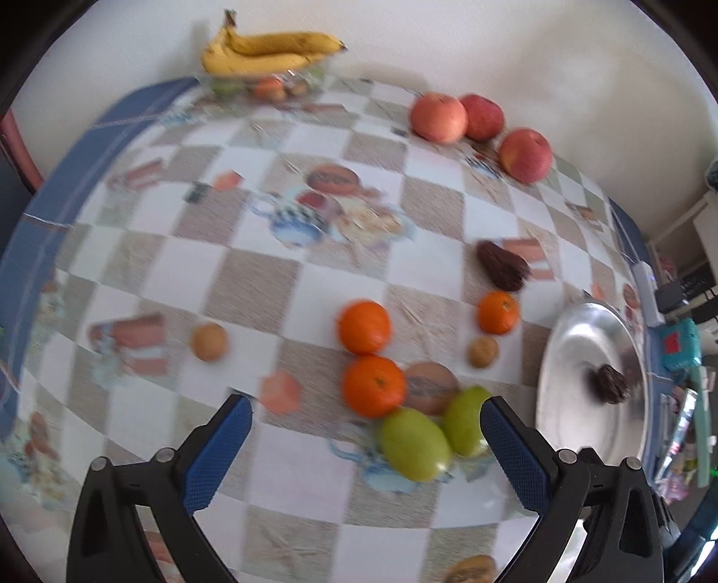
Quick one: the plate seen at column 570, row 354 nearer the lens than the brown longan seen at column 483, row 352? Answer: no
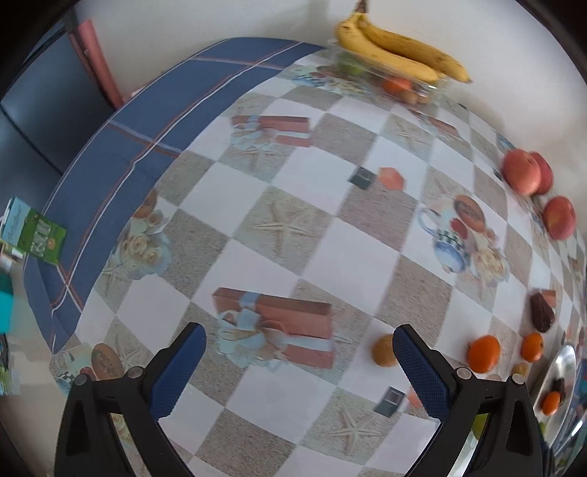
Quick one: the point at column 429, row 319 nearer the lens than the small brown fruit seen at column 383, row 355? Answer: no
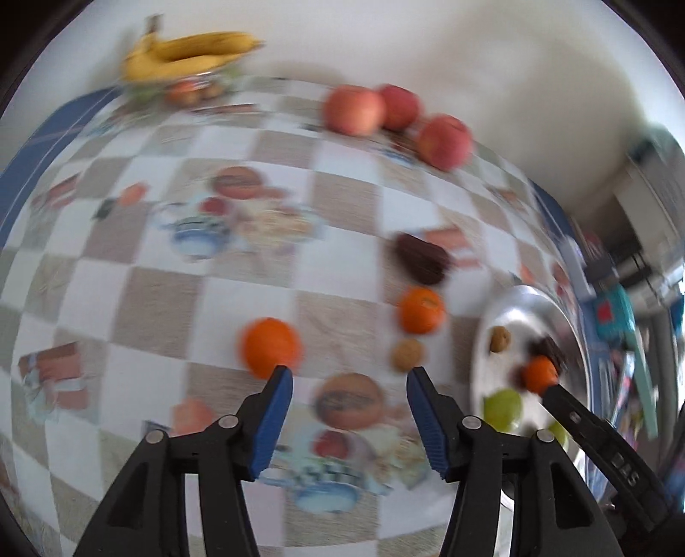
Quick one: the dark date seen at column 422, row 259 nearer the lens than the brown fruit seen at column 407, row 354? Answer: no
